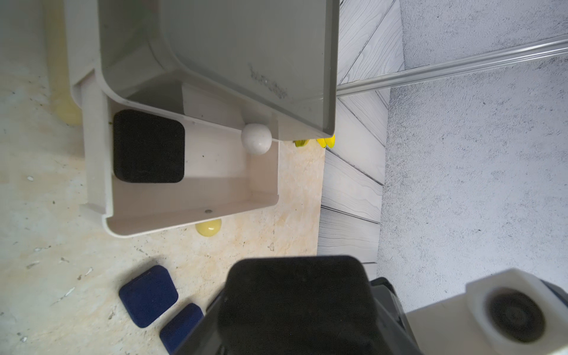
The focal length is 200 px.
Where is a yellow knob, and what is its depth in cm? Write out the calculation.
Location: (208, 228)
Edge pixels: (197, 231), (220, 226)
Span in the image = √((220 − 197)² + (231 − 226)²) = 24 px
True span ≈ 2.6 cm
Distance = focal length × true span ÷ span in the image = 200 × 2.6 ÷ 24 = 21.7 cm
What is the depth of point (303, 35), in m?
0.173
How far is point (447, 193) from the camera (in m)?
0.603
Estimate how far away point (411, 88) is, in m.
0.675
